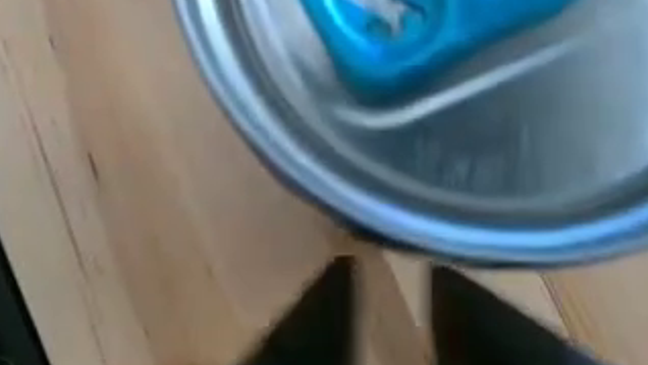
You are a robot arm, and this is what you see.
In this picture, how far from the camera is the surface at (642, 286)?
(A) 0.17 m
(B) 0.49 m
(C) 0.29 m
A
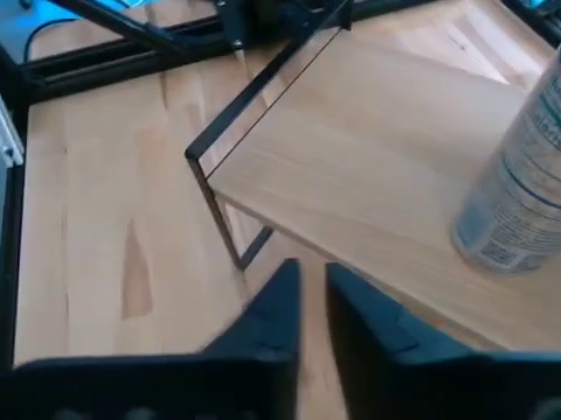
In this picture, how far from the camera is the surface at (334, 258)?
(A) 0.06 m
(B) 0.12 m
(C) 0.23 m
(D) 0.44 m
C
